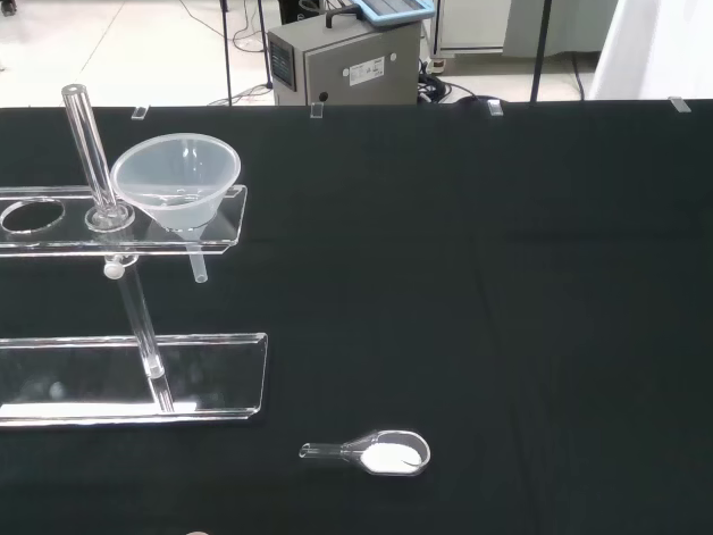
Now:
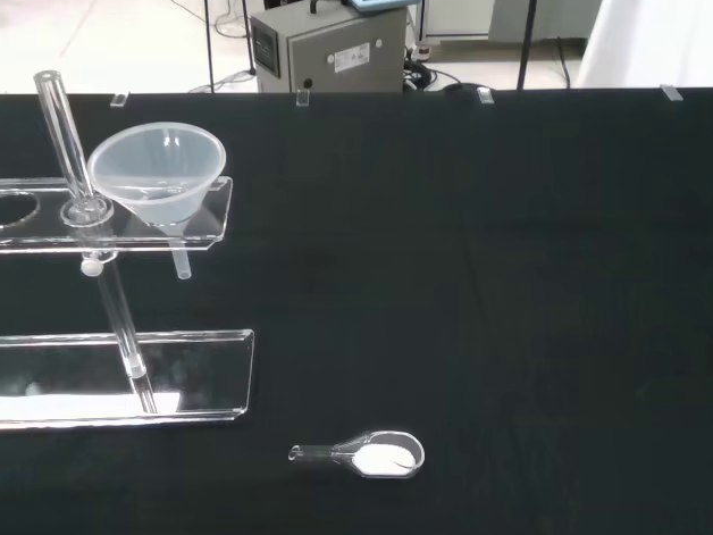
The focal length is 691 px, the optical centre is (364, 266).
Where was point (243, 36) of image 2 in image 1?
[260, 51]
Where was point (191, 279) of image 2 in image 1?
[207, 284]
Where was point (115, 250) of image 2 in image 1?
[135, 254]
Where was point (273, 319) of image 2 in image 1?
[285, 323]
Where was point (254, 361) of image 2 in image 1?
[268, 363]
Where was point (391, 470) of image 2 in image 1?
[398, 468]
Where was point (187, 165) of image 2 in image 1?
[204, 174]
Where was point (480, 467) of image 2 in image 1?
[485, 466]
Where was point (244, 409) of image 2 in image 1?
[257, 408]
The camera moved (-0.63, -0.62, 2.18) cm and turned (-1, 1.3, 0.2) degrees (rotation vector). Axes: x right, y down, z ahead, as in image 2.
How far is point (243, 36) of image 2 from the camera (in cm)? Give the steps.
Same point in image 1: (260, 51)
Lens distortion: small
With the camera's turn undone = (260, 51) rotated by (1, -1.3, -0.2) degrees = (242, 37)
Disparity in x = 242 − 243 = -1 px, too small to triangulate
Depth by eye ≈ 263.5 cm
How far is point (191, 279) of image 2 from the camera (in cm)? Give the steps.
Same point in image 1: (207, 284)
Lens distortion: small
With the camera's turn undone = (207, 284) rotated by (1, -1.3, -0.2) degrees = (191, 273)
Disparity in y = 273 − 279 = -6 px, too small to triangulate
Depth by eye ≈ 71.3 cm
